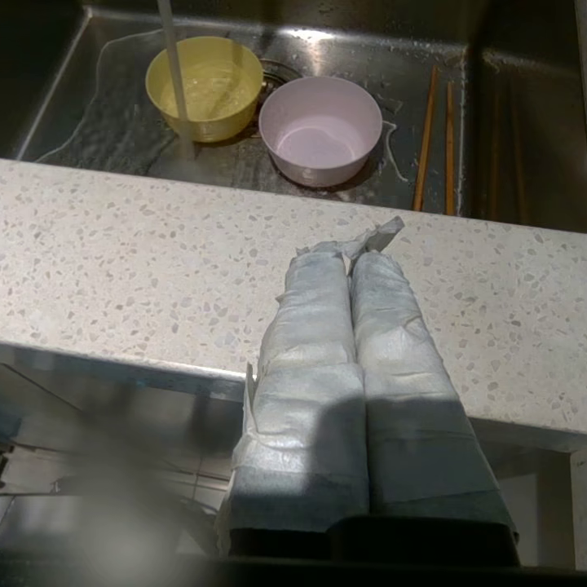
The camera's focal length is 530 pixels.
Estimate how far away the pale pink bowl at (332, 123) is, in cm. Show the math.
Real size ≈ 12.1 cm
Edge pixels: (271, 155), (374, 102)
Apparent size = √((374 - 271)² + (155 - 102)²) = 116 px
Depth = focal length × real size / apparent size = 530 × 12.1 / 116 = 55.3 cm
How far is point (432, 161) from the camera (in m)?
0.56
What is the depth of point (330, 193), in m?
0.55
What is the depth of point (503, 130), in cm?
46.6
